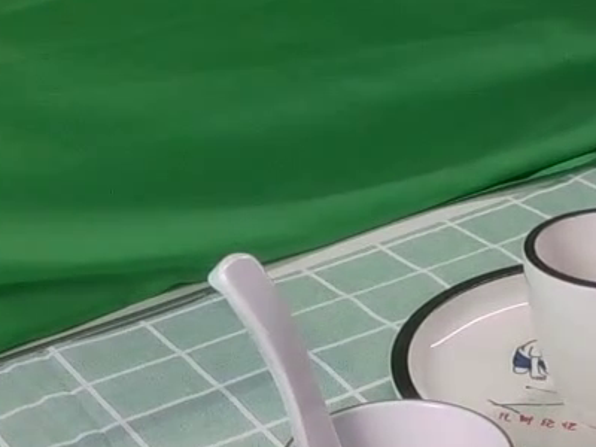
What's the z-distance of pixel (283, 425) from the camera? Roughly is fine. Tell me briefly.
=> Pixel (283, 425) lies at roughly 23 in from the camera.
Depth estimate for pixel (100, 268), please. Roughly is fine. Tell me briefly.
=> Pixel (100, 268) lies at roughly 27 in from the camera.
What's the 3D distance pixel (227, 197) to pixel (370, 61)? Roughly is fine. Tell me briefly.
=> Taking depth into account, pixel (227, 197) and pixel (370, 61) are 4 in apart.
